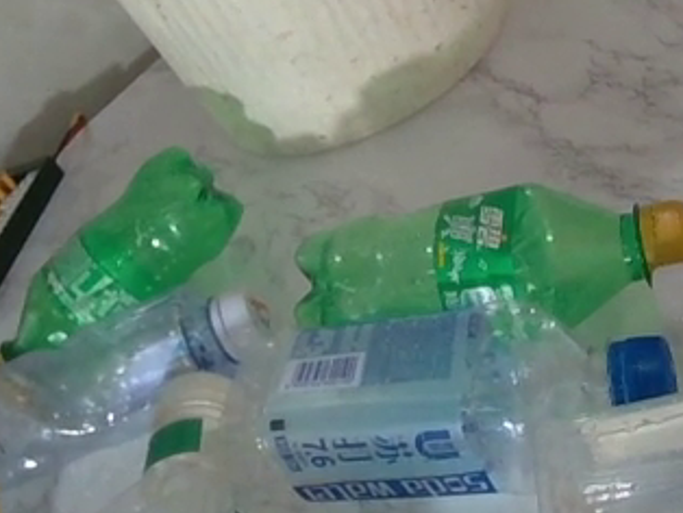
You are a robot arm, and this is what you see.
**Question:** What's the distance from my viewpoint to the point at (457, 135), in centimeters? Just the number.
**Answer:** 47.3

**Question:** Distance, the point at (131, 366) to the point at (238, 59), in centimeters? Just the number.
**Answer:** 18.3

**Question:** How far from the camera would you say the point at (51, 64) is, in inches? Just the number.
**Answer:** 29.7

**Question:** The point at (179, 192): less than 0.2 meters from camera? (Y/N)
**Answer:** N.

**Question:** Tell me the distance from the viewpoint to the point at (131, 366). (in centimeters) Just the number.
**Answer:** 39.0

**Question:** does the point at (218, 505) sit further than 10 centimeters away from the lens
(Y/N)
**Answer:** Y.

